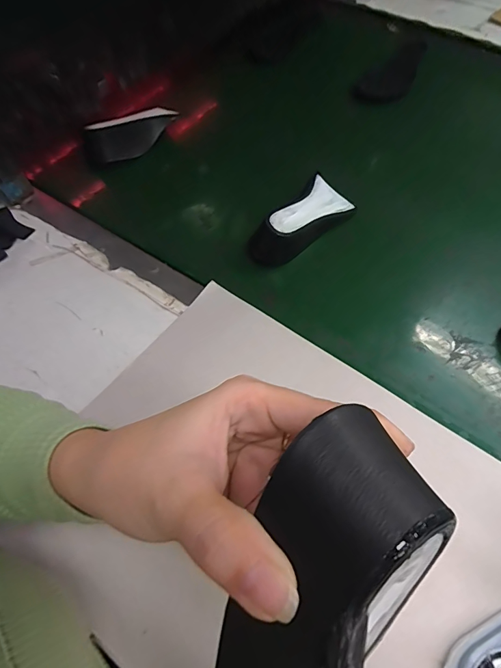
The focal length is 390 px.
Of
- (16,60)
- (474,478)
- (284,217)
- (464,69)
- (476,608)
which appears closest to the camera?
(476,608)

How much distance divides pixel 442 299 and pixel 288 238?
0.204m

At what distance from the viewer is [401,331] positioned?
439mm

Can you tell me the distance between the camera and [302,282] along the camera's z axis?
0.500 m

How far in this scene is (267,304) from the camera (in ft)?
1.633

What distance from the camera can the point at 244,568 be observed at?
0.116 meters

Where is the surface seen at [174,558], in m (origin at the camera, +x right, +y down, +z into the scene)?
(-0.060, 0.188, 0.337)

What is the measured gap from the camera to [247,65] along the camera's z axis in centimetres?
79.5

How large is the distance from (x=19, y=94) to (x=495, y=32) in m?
0.877

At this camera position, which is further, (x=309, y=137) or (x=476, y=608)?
(x=309, y=137)

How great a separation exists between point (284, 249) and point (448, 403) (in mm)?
267

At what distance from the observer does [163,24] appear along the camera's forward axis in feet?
2.122

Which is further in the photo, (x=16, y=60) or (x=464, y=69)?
(x=464, y=69)

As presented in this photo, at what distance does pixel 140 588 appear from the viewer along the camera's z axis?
32.9 cm

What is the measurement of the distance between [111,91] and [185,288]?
0.360 metres

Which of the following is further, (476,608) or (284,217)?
(284,217)

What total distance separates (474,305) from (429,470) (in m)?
0.223

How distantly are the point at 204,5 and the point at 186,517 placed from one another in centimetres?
78.3

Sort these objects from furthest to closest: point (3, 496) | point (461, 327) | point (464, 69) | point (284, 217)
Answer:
point (464, 69) → point (284, 217) → point (461, 327) → point (3, 496)

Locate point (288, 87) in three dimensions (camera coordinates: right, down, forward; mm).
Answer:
(85, -510, 814)

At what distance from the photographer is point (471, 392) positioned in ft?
1.293

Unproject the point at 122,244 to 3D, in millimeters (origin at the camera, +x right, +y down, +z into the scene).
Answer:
(-163, -117, 545)

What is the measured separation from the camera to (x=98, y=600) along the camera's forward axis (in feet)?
1.066
